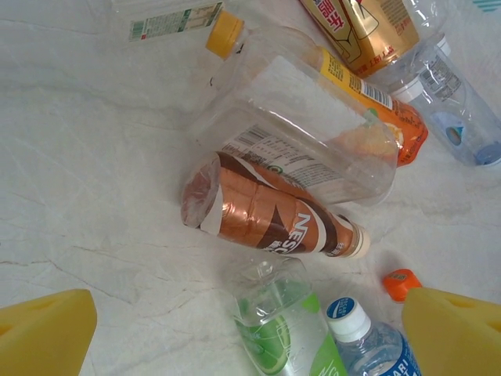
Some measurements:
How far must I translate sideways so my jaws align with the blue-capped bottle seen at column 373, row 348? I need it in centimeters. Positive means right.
9.7
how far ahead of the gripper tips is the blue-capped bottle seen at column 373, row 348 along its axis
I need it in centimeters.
8.8
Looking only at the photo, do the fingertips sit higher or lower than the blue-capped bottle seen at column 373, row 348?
higher
